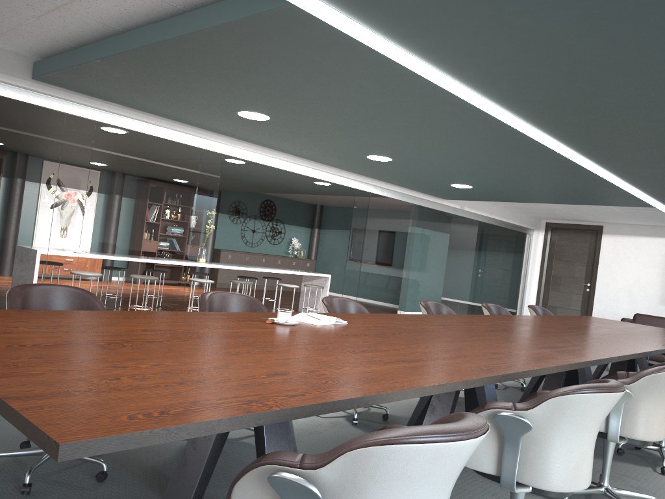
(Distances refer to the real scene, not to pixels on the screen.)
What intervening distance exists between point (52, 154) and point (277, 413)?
390 cm

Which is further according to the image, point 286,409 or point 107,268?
point 107,268

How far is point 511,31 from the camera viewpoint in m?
2.29

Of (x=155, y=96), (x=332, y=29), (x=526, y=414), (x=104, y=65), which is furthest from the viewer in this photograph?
(x=155, y=96)

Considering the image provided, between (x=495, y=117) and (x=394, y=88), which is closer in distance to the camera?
(x=394, y=88)

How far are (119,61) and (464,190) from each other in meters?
4.68

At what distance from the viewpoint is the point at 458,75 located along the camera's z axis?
289 centimetres

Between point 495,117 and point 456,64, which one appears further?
point 495,117

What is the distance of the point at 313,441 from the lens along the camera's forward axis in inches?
128

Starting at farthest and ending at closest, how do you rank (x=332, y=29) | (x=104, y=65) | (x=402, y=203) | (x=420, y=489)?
(x=402, y=203), (x=104, y=65), (x=332, y=29), (x=420, y=489)

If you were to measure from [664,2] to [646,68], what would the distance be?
2.09 feet

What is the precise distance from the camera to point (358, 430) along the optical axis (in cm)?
355

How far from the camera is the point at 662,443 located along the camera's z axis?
145 inches

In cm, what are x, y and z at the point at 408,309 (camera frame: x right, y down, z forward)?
(108, 85, 814)

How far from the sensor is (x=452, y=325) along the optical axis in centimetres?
366

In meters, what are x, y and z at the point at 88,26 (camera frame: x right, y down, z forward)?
(-1.42, -1.30, 3.35)

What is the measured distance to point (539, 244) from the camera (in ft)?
35.9

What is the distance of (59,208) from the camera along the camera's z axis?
450cm

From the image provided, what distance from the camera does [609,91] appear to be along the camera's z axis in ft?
9.34

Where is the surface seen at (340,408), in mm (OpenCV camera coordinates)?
(20, 398, 1443)

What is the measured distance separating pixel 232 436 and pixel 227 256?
9523 mm

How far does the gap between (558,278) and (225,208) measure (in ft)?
23.2

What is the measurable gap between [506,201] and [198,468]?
6.48 metres
